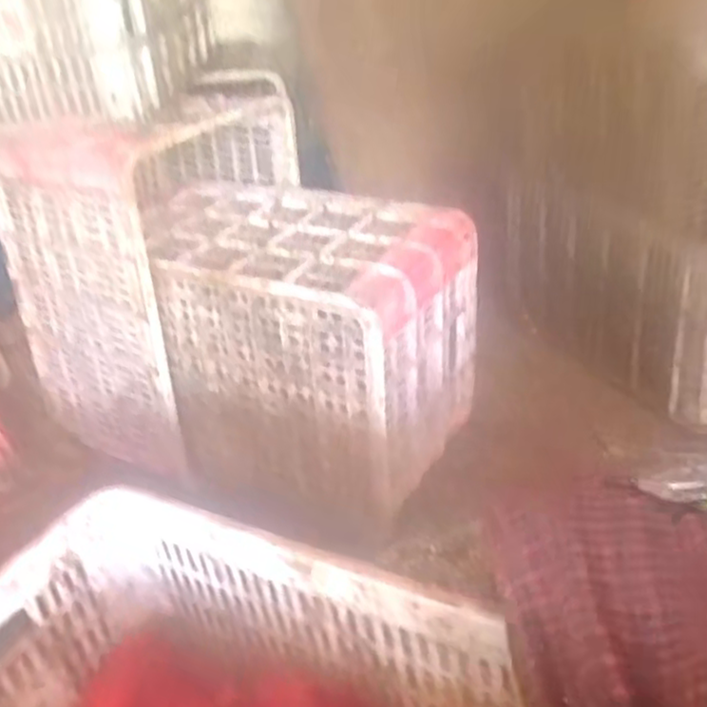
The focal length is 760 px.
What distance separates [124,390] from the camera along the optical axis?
43.98 inches

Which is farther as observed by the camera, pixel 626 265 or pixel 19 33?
pixel 626 265

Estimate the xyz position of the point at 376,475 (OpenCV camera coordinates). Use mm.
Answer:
(29, 157, 998)

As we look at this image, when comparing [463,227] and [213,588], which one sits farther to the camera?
[463,227]

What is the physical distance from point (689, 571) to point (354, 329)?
0.482 metres

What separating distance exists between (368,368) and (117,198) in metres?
0.374

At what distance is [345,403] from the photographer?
934 millimetres

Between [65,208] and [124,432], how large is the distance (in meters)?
0.367

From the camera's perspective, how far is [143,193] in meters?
1.324

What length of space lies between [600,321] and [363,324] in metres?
0.627

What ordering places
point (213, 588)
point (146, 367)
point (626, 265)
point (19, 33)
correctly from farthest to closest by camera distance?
point (626, 265) → point (146, 367) → point (19, 33) → point (213, 588)

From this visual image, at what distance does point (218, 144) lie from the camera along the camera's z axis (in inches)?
50.31

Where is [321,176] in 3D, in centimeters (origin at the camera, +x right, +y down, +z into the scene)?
(-8.6, -47.1, 200.4)

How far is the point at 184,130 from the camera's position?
3.147 feet

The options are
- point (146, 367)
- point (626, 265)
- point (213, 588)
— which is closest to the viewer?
point (213, 588)

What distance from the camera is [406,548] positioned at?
1.060 m

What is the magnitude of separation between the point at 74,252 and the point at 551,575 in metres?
0.786

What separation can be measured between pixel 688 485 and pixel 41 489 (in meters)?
0.969

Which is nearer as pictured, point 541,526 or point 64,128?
point 64,128

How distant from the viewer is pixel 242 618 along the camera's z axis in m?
0.729

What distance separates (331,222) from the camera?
1.092m

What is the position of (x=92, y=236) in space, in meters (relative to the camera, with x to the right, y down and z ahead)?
(-0.347, -0.156, 0.984)

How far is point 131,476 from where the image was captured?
121.4 cm
